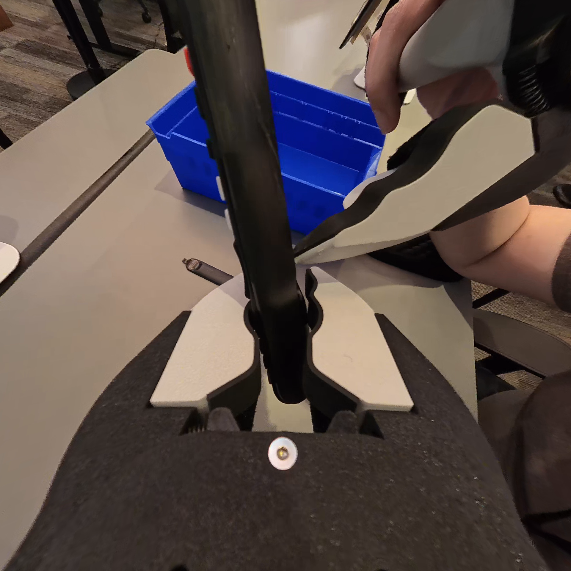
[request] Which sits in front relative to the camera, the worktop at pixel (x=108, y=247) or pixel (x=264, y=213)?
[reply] pixel (x=264, y=213)
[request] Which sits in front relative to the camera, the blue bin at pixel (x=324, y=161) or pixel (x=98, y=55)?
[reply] the blue bin at pixel (x=324, y=161)
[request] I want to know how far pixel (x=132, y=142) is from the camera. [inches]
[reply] about 16.5 in
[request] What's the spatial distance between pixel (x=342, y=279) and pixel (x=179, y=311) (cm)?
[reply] about 22.4 cm
